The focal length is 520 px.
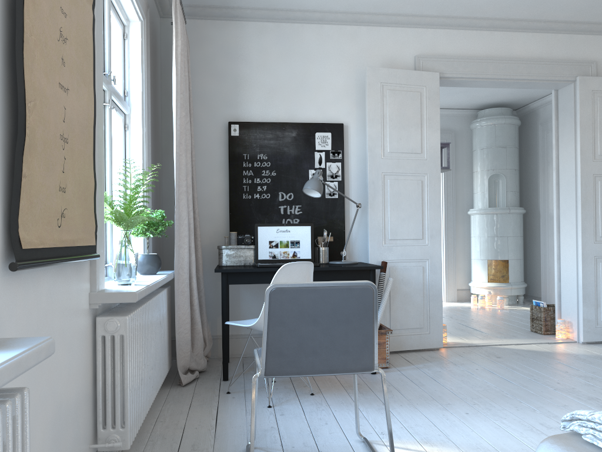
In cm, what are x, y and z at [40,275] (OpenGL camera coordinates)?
(-78, -12, -156)

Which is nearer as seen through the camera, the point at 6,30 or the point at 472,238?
the point at 6,30

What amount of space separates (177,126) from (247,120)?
1.05 m

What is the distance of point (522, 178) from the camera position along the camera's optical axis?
304 inches

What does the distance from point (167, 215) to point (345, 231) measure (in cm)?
147

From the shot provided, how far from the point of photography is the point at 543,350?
4.35 meters

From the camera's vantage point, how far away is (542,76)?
4581 millimetres

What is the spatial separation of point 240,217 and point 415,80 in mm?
1854

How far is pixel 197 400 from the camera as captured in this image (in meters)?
3.11

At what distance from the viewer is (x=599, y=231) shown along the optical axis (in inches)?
181

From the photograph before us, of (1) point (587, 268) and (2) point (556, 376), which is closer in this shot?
(2) point (556, 376)

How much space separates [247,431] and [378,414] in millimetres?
720

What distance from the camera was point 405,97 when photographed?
4.33m

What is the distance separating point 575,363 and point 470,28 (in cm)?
287

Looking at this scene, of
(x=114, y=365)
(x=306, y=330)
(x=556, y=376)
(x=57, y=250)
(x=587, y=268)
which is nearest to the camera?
(x=57, y=250)

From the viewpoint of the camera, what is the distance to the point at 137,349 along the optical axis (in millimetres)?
2335

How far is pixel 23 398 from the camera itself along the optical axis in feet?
3.56

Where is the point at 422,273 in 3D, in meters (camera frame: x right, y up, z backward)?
(1.02, -0.32, -4.37)

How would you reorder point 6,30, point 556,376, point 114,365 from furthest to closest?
point 556,376 > point 114,365 > point 6,30

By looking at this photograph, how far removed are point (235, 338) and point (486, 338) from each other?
2.37 metres

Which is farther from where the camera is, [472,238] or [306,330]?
[472,238]

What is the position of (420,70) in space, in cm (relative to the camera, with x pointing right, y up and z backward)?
(102, 141, -444)

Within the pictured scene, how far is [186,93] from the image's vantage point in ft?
11.7
